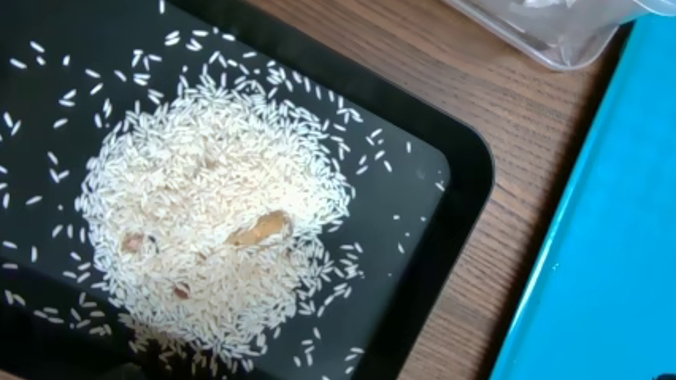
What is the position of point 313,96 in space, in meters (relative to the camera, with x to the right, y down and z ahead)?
(-0.012, -0.048, 0.270)

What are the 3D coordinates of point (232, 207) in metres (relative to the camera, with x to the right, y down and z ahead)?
(-0.051, 0.009, 0.265)

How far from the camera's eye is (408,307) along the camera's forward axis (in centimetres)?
26.3

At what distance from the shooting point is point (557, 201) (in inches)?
11.04

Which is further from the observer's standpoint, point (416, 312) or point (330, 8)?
point (330, 8)

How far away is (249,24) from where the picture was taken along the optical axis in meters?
0.256

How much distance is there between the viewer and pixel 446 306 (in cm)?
27.9

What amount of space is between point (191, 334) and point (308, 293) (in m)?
0.062

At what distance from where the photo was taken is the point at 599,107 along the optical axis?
0.867 ft

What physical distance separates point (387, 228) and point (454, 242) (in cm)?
4.0

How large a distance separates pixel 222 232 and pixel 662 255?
0.248 m

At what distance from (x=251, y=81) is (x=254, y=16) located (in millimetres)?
35

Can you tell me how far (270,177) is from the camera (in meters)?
0.267

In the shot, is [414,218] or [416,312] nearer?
[416,312]

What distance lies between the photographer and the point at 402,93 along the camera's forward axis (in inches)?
9.28

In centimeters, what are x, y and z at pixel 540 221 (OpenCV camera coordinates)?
(11.5, 1.8, 28.1)

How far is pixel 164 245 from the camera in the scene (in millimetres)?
265

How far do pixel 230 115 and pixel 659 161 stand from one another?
24.0cm

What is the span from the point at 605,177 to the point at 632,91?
51 mm

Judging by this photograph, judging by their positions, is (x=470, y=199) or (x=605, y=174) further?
(x=605, y=174)

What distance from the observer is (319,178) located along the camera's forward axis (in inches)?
10.62
